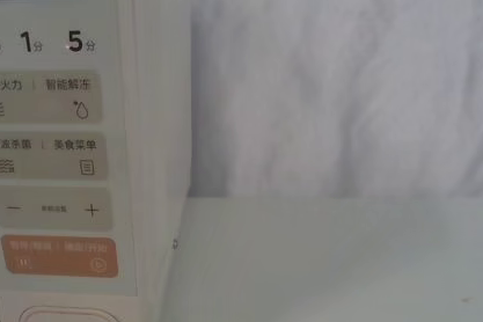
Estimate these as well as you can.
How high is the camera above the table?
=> It's 0.208m up.
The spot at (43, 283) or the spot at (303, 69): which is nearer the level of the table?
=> The spot at (43, 283) is lower.
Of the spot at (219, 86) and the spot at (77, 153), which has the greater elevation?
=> The spot at (77, 153) is higher.
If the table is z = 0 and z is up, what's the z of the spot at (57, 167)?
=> Its height is 0.134m.
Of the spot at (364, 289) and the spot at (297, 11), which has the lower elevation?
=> The spot at (364, 289) is lower.
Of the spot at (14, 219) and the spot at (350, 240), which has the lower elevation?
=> The spot at (350, 240) is lower.
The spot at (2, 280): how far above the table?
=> It's 0.071m up.
